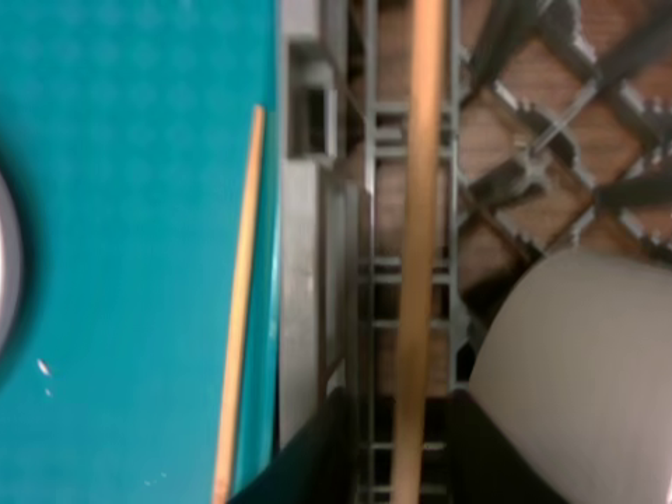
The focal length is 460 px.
* **tool-frame planar gripper move to the teal tray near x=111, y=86 (millimetres; count right and up as positive):** (-132, +54)
* **end effector to the teal tray axial (millimetres):** 146
